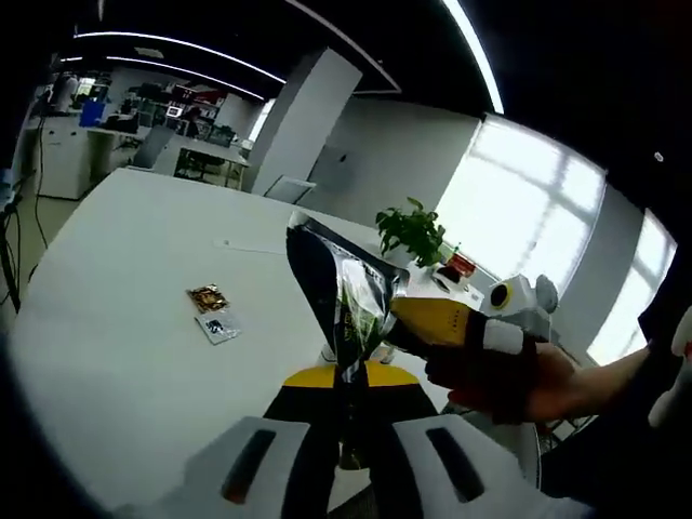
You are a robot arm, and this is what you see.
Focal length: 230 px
For this image, determine the depth of the spot at (171, 366).
0.20 meters.
Depth to the spot at (381, 198), please.
It's about 2.96 meters away.
From the camera, how far is the spot at (201, 169)?
It's roughly 2.68 meters from the lens.
What's the depth of the spot at (490, 211) in this frame?
Roughly 2.15 meters.
